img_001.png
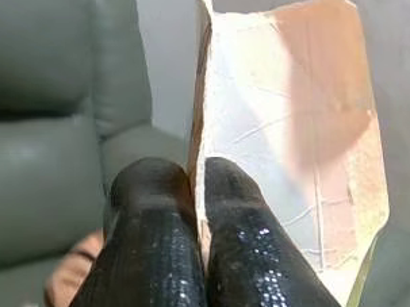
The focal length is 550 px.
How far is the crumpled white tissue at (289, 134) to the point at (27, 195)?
~78.3 centimetres
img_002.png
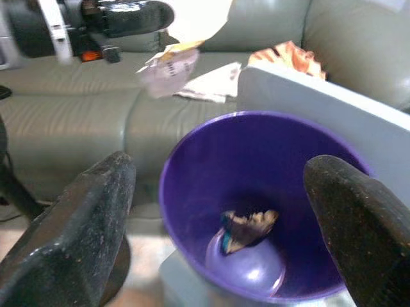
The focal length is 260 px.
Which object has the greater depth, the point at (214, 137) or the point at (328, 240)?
Looks like the point at (214, 137).
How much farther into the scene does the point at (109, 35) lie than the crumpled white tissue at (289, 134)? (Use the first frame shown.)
by 88.8 centimetres
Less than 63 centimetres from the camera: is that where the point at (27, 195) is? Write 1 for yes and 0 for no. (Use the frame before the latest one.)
0
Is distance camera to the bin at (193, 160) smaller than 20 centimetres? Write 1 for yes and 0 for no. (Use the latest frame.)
0
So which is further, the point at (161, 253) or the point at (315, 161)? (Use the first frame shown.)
The point at (315, 161), it's more distant.
